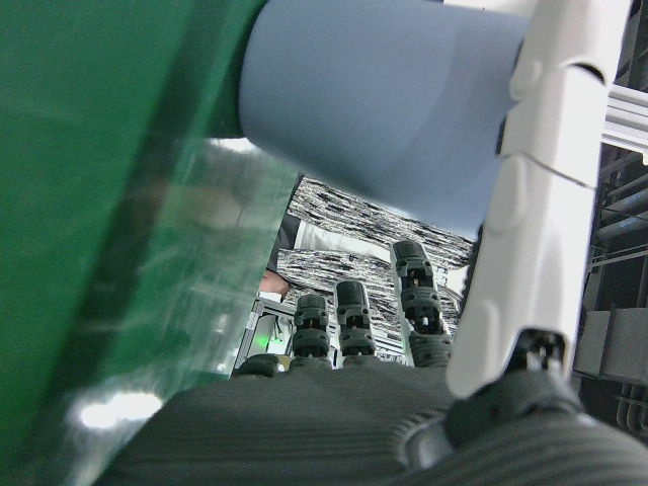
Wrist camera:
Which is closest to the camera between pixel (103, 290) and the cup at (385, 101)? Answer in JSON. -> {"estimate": "pixel (103, 290)"}
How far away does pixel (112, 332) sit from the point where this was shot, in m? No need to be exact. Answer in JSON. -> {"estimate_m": 0.12}
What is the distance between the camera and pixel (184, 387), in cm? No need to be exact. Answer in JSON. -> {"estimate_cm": 20}
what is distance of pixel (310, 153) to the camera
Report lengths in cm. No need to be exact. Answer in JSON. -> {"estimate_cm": 15}
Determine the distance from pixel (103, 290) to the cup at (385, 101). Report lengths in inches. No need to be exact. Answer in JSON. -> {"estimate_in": 3}
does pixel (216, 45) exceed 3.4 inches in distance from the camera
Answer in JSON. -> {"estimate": true}
